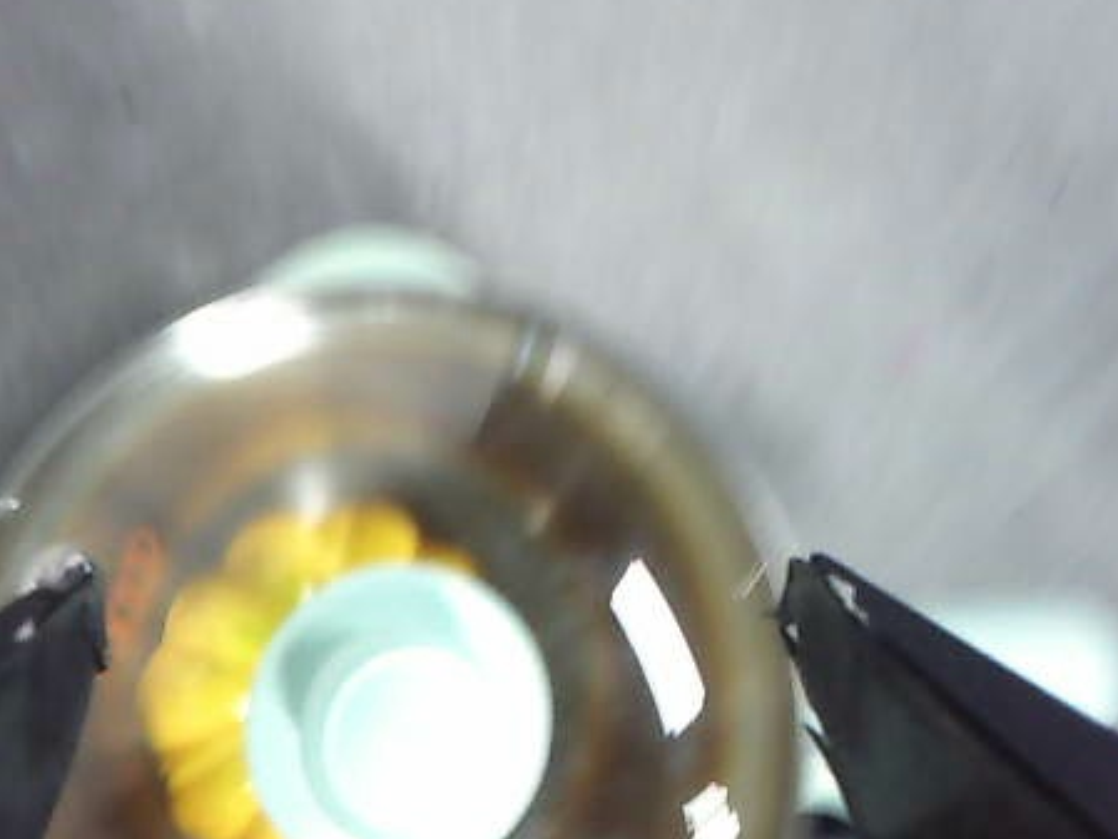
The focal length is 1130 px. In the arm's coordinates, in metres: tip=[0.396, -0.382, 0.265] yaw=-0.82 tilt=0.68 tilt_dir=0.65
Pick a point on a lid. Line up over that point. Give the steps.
Lid: at (379, 596)
Going straight down, the gripper lands at: (431, 625)
Offset right in the image ≈ -0.008 m
Offset up in the image ≈ 0.006 m
Image right, in the arm's axes = (cos(yaw), sin(yaw)) = (cos(-0.82), sin(-0.82)) = (0.682, -0.731)
Image up, in the arm's axes = (-sin(yaw), cos(yaw)) = (0.731, 0.682)
Move = offset right × image right + offset up × image up = -0.008 × (0.682, -0.731) + 0.006 × (0.731, 0.682) = (-0.001, 0.010) m
Goal = tip + move = (0.396, -0.382) + (-0.001, 0.010) = (0.395, -0.372) m
Length of the move = √((-0.001)² + 0.010²) = 0.010 m
Lined up before moving (within 0.02 m)? 0.010 < 0.02, so yes
